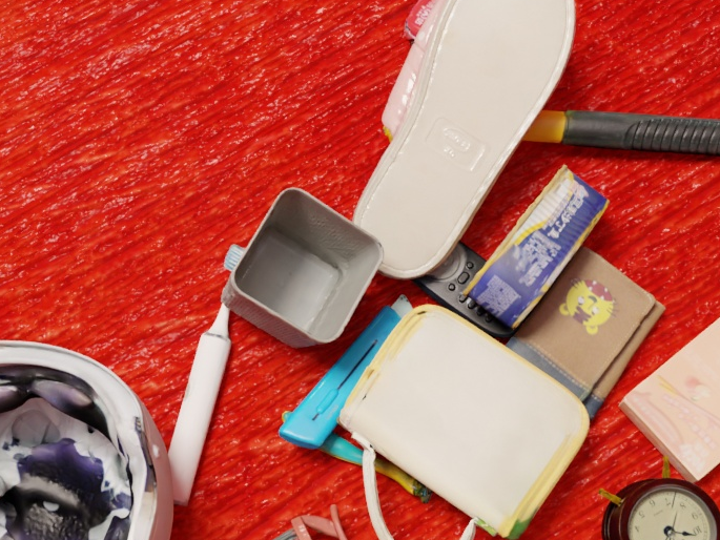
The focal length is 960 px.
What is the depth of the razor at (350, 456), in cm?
75.9
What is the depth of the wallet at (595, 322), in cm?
76.4
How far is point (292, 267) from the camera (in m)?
0.70
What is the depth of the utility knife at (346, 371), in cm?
76.7
